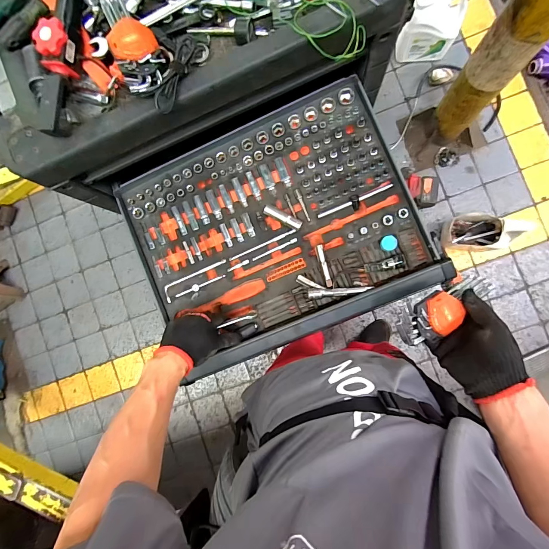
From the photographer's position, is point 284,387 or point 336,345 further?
point 336,345

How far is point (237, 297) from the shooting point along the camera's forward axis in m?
0.664

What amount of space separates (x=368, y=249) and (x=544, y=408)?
1.139 ft

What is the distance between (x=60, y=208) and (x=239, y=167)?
1.369 metres

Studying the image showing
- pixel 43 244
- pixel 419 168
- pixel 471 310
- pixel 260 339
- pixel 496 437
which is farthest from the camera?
pixel 43 244

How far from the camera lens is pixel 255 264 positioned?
0.648m

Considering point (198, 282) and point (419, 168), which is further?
point (419, 168)

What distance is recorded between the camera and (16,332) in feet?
5.278

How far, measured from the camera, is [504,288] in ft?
4.347

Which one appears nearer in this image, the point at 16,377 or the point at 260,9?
the point at 260,9

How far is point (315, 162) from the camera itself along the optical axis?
629mm

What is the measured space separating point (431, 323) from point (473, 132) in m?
1.283

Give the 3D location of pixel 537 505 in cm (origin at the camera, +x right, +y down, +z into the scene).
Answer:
(29.0, 25.4, 34.8)

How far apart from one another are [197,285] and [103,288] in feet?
3.732

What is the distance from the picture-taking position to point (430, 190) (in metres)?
1.286

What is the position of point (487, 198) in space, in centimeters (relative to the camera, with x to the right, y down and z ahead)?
(90.4, -32.4, 134.0)

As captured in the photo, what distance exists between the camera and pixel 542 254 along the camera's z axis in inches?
51.36

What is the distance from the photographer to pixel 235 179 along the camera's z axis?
0.648 metres

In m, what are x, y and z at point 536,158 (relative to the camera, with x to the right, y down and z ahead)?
(1.111, -0.491, 1.337)

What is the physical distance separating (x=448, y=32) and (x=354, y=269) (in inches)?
49.85

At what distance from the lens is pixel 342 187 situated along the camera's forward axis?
0.620 metres

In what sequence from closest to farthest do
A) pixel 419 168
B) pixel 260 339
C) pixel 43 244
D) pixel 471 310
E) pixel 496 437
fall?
1. pixel 496 437
2. pixel 471 310
3. pixel 260 339
4. pixel 419 168
5. pixel 43 244

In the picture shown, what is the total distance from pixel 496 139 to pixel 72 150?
158.9cm
